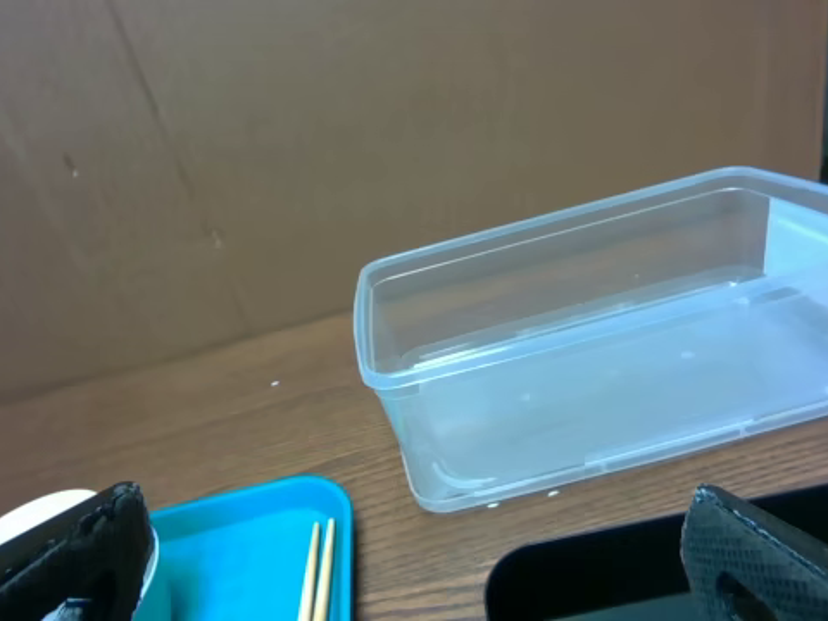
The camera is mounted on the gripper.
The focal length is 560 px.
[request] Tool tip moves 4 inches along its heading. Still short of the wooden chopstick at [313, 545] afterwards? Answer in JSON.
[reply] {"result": true}
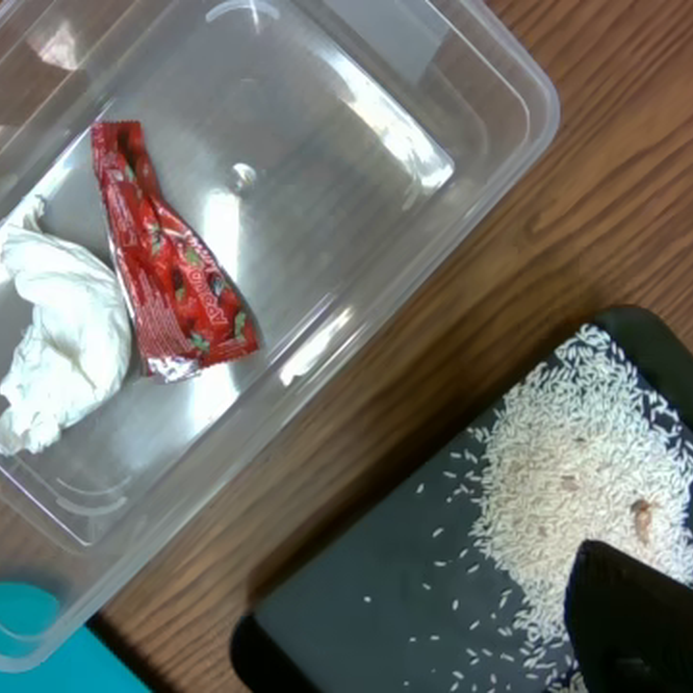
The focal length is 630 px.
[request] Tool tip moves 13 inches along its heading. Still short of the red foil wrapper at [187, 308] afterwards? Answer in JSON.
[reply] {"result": false}
